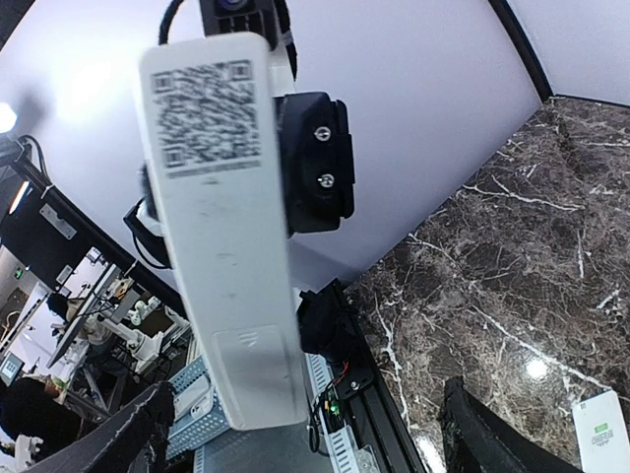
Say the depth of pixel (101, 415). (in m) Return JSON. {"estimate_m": 2.481}
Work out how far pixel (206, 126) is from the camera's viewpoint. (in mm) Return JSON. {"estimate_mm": 77}
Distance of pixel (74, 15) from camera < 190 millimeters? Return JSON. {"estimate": false}
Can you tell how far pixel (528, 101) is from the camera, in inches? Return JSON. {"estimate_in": 26.5}
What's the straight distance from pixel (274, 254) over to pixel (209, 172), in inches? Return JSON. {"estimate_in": 1.1}
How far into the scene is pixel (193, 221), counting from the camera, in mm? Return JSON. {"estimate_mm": 86}
